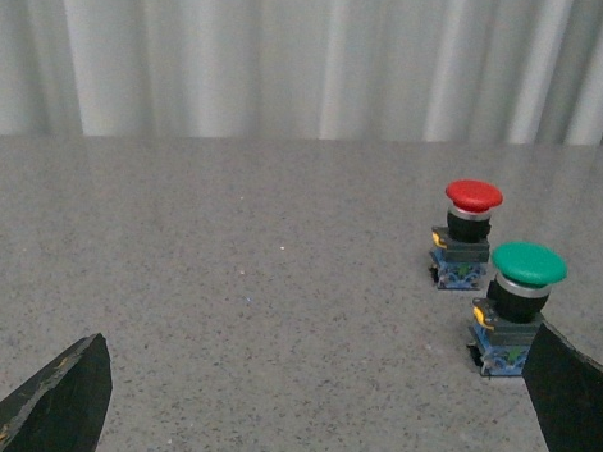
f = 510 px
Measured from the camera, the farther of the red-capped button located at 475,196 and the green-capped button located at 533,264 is the red-capped button.
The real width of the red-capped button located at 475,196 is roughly 3.6cm.
